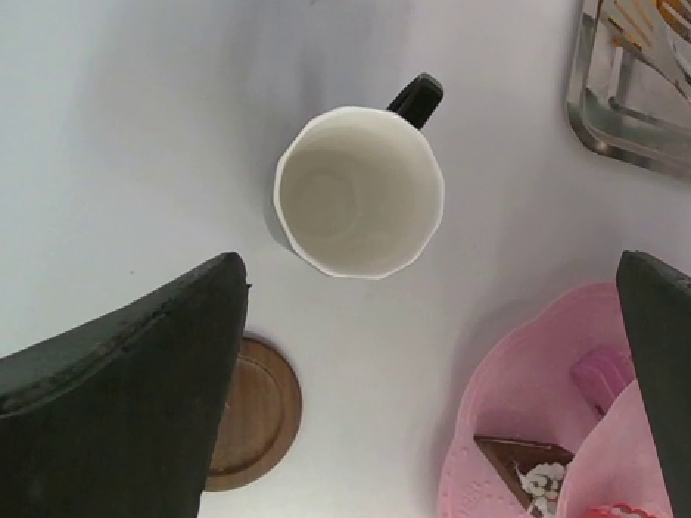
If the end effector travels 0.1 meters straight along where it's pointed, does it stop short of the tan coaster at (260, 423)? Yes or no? no
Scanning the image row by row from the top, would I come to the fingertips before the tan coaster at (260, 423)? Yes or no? yes
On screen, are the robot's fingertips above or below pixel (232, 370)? above
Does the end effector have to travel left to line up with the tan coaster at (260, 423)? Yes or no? yes
